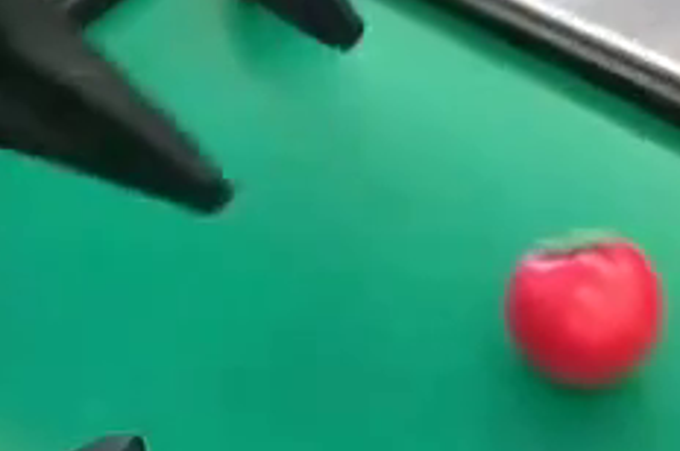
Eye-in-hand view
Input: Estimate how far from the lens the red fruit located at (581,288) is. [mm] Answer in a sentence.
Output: The estimated depth of the red fruit located at (581,288) from the camera is 405 millimeters.
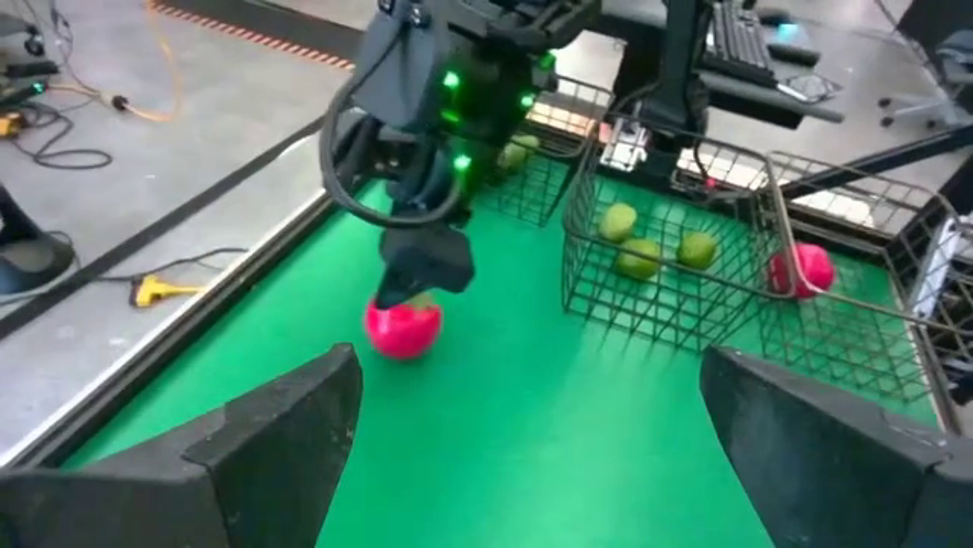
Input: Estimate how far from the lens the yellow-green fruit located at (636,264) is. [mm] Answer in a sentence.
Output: The estimated depth of the yellow-green fruit located at (636,264) from the camera is 597 millimeters.
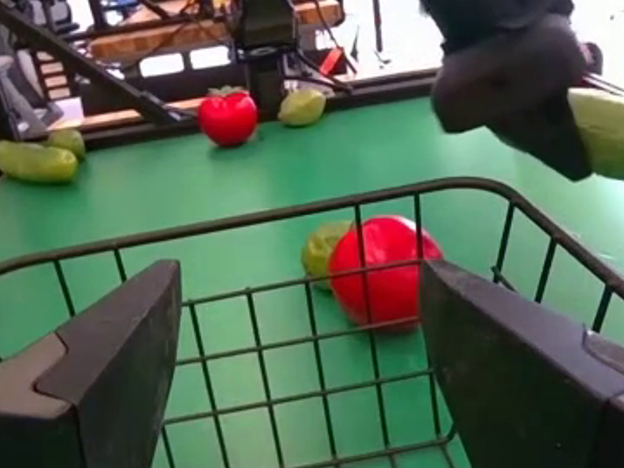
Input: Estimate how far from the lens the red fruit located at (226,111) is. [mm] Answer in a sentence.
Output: The estimated depth of the red fruit located at (226,111) from the camera is 652 millimeters.
